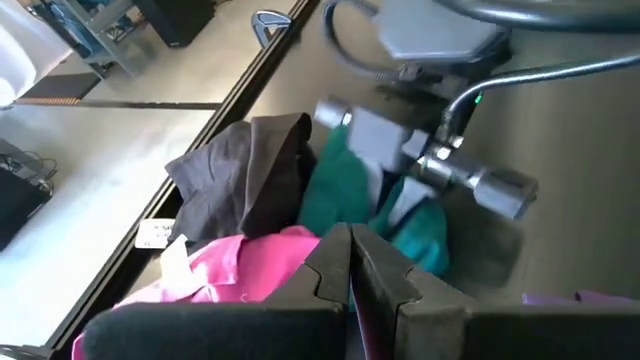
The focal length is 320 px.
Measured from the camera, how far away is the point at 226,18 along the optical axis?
3360mm

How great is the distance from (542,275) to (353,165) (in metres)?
0.17

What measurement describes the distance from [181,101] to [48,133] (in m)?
1.60

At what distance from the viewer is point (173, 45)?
338.6 cm

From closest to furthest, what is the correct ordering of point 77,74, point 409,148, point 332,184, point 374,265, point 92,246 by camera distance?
1. point 374,265
2. point 409,148
3. point 332,184
4. point 92,246
5. point 77,74

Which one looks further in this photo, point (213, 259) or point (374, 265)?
point (213, 259)

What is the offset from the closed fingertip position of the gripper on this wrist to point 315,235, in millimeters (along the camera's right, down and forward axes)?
(-16, 29, 187)

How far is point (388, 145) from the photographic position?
0.22 m

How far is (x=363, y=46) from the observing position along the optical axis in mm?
511

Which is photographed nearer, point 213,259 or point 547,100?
point 213,259

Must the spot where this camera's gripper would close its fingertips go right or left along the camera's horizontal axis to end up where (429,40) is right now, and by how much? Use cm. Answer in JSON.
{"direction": "right", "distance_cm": 4.6}

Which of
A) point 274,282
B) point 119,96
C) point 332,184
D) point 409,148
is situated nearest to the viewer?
point 409,148

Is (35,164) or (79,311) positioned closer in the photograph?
(79,311)

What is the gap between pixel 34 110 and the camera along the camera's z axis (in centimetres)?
358.7

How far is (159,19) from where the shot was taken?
123.12 inches

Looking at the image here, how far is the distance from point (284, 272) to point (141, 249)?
230mm

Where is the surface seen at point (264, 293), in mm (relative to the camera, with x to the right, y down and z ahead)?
(-45, 86, 251)

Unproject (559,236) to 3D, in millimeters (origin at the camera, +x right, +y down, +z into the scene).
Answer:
(188, 43, 254)

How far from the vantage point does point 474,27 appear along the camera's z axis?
0.16 meters

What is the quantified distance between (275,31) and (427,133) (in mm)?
504

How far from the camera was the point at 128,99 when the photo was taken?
116.41 inches

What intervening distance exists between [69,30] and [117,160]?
1.92 meters

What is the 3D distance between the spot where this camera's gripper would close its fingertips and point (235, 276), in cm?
16.7

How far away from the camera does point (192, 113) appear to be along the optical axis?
7.837 ft

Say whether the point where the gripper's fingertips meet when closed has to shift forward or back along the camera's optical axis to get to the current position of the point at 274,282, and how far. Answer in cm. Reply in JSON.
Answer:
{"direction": "forward", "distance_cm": 14.9}

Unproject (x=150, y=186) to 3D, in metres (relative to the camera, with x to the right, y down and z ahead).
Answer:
(-1.071, 0.023, 2.009)

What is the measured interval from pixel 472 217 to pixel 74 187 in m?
2.80
